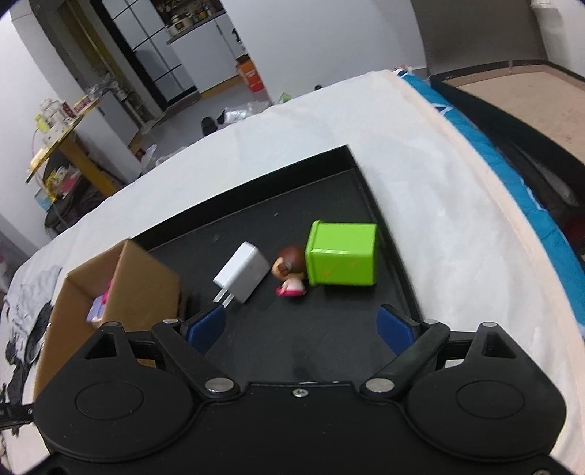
1. Which object has the greater depth, the point at (315, 15) or the point at (77, 270)?
the point at (315, 15)
2. How much distance separates the camera from the point at (268, 152), in centimetres?
about 39.8 cm
3. Say the depth of the point at (113, 170). Use centimetres.
about 145.2 cm
